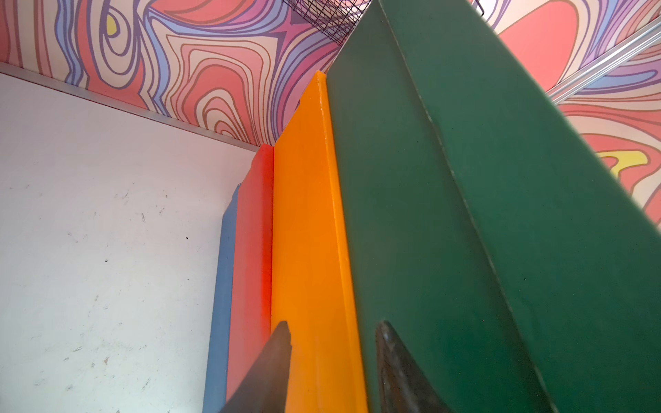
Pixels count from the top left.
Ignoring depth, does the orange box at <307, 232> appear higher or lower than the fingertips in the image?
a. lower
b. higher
b

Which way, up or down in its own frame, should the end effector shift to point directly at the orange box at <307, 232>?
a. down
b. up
a

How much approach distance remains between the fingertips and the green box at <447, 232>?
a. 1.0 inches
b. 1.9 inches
a

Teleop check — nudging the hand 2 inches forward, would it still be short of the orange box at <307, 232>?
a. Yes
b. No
a

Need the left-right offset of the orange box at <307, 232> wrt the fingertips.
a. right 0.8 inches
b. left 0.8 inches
b

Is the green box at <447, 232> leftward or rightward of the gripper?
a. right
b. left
a

